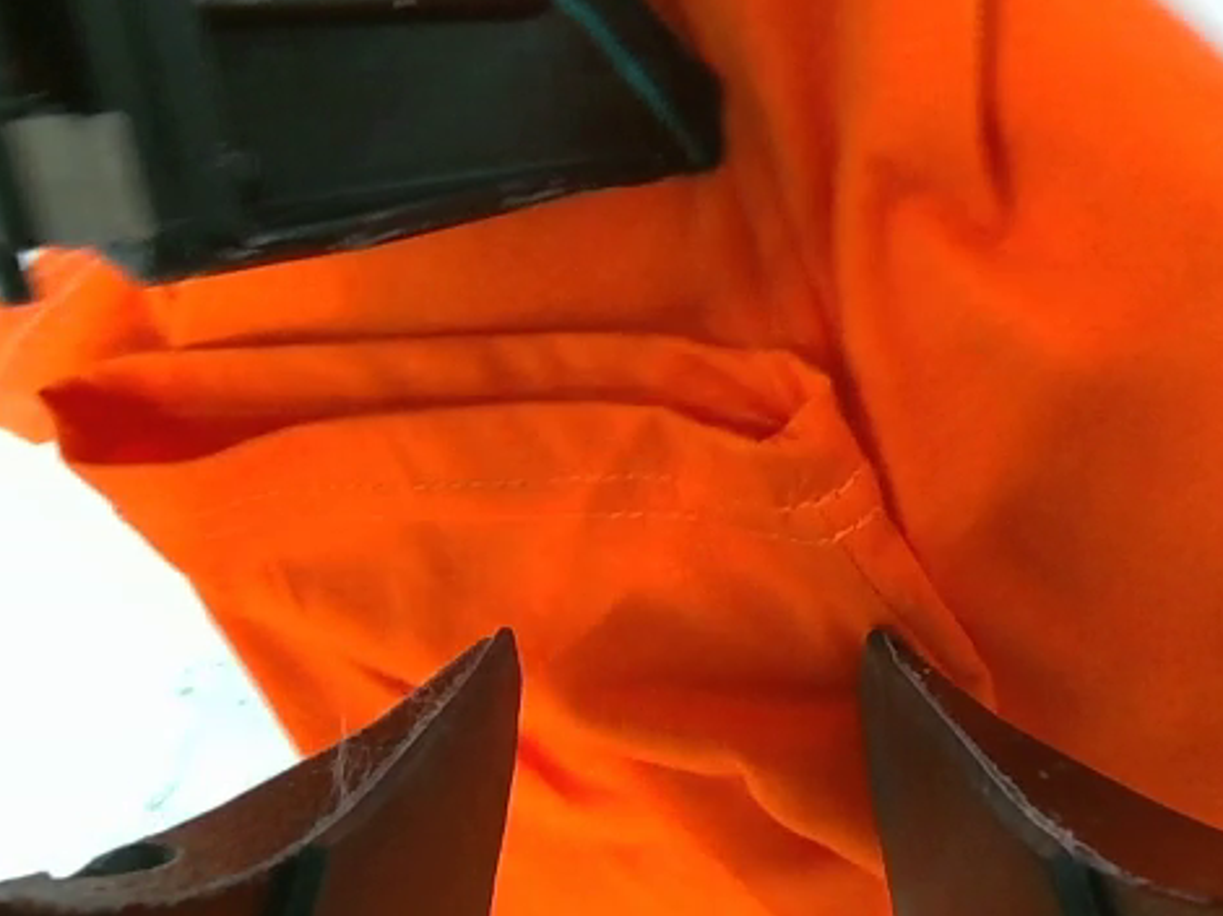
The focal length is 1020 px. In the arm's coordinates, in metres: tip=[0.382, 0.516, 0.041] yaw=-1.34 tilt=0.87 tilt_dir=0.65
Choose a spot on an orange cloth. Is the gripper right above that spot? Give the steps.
Orange cloth: at (1031, 357)
Going straight down, the gripper lands at: (714, 652)
Offset right in the image ≈ 0.046 m
Offset up in the image ≈ 0.044 m
Image right, in the arm's axes = (cos(yaw), sin(yaw)) = (cos(-1.34), sin(-1.34)) = (0.229, -0.973)
Image up, in the arm's axes = (-sin(yaw), cos(yaw)) = (0.973, 0.229)
Move = offset right × image right + offset up × image up = 0.046 × (0.229, -0.973) + 0.044 × (0.973, 0.229) = (0.053, -0.035) m
New position = tip + move = (0.382, 0.516) + (0.053, -0.035) = (0.435, 0.481) m
Distance to move = √(0.053² + (-0.035)²) = 0.064 m
Lined up (within 0.02 m)? 0.064 ≥ 0.02, so no
